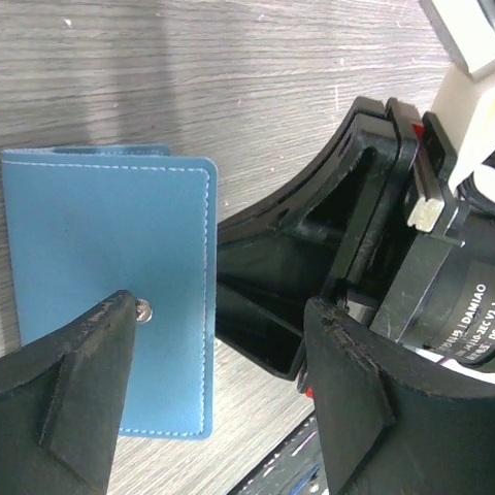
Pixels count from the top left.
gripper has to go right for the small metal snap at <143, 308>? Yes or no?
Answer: No.
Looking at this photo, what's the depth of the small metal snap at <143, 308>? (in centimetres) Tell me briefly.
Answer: About 15.4 centimeters.
